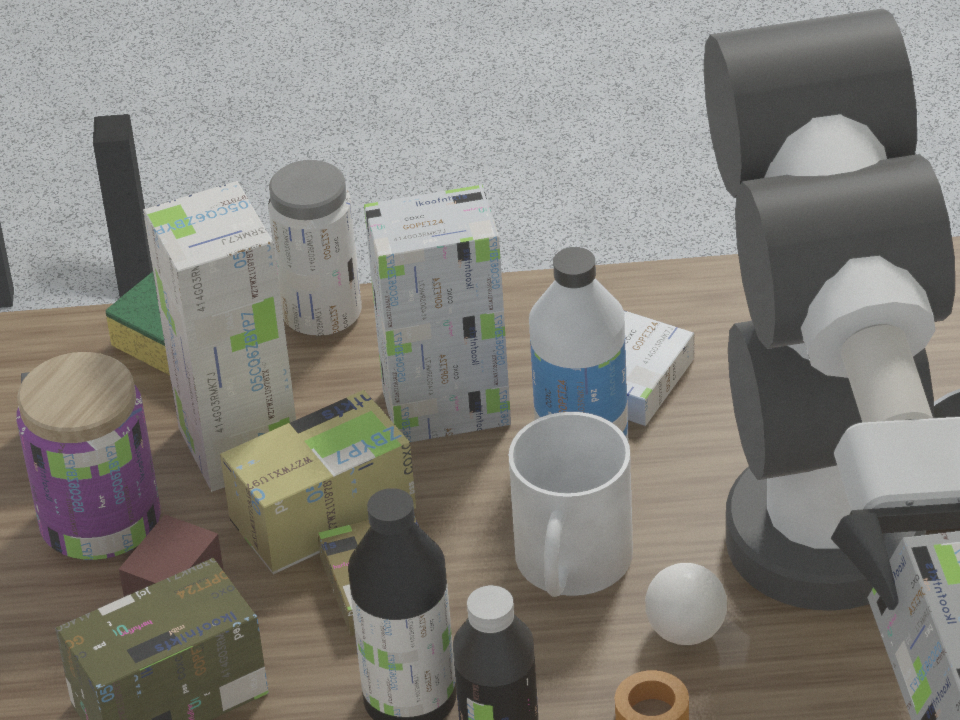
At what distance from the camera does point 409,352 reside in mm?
2286

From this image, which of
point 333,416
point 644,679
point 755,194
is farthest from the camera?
point 333,416

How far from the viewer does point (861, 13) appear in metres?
2.062

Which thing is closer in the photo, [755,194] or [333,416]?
[755,194]

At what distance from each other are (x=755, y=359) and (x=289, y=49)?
7.269 feet

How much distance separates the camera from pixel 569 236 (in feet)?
12.823

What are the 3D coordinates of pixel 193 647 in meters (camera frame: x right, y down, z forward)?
(-0.192, 0.192, 2.101)

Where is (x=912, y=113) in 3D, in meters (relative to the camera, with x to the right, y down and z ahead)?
(0.279, -0.159, 2.024)

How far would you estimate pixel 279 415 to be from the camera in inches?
90.44

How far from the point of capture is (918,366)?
2.099m

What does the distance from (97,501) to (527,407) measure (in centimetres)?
34.4

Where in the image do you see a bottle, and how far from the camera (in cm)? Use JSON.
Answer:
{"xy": [578, 344], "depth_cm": 222.7}

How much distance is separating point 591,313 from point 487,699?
309 mm

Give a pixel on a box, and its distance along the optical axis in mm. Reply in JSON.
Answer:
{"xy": [166, 652], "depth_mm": 2096}

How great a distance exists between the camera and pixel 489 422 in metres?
2.348

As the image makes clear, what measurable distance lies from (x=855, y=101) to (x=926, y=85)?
6.936ft

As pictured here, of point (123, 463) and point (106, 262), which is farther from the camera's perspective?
point (106, 262)

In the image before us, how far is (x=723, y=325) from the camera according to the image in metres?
2.424

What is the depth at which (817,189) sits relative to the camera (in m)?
1.982
